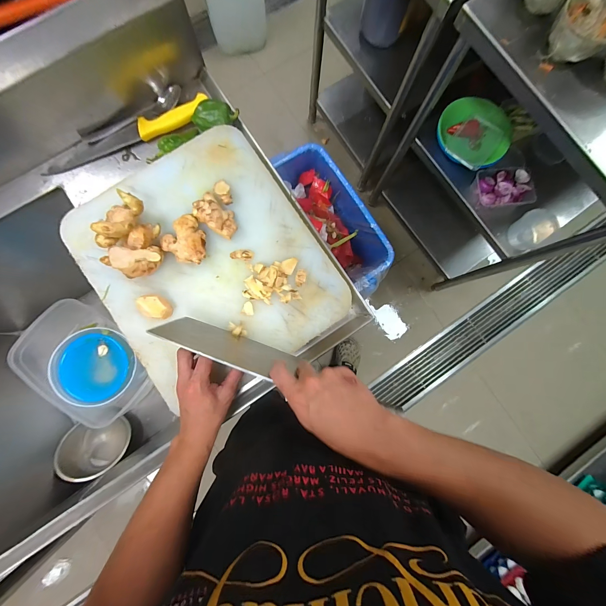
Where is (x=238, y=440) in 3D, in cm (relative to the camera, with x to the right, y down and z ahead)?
(-12.2, 26.1, 52.8)

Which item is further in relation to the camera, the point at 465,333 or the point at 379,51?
the point at 465,333

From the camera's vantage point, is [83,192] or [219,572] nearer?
[219,572]

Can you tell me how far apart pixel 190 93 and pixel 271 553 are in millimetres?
708

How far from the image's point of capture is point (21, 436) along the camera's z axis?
0.70 metres

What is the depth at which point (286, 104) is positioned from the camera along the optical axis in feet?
5.32

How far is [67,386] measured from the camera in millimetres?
743

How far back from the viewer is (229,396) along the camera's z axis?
0.40m

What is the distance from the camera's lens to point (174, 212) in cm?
46.8

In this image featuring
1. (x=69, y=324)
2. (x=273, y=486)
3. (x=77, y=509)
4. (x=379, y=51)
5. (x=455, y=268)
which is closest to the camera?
(x=273, y=486)

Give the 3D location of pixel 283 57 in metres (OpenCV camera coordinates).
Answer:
(-0.106, -1.311, 1.489)

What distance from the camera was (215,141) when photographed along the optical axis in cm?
48.0

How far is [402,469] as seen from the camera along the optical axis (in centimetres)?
26.7

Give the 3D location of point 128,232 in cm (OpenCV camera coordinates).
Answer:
(-26.1, -10.5, 41.7)

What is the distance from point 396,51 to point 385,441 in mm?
1203

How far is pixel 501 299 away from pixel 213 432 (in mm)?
1499

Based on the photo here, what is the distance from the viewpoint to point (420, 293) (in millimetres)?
1409

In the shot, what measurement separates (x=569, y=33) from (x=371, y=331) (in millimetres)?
1116

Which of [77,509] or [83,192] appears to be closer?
[77,509]

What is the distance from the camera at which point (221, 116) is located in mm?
492

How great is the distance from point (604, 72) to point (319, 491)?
2.889 feet

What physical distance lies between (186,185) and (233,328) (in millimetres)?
256

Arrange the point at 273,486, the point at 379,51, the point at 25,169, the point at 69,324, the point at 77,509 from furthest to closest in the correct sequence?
the point at 379,51 → the point at 69,324 → the point at 25,169 → the point at 77,509 → the point at 273,486
